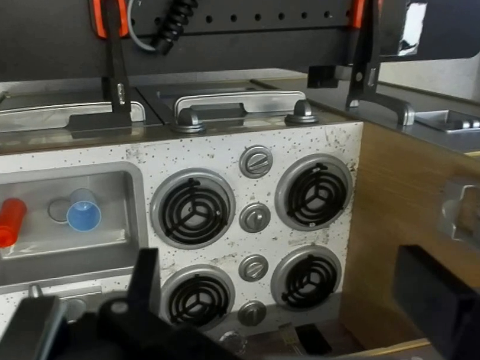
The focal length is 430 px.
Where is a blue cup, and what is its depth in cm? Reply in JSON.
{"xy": [83, 216], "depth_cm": 61.6}
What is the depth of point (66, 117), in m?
0.687
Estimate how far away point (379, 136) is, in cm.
63.2
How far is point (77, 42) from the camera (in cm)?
41.3
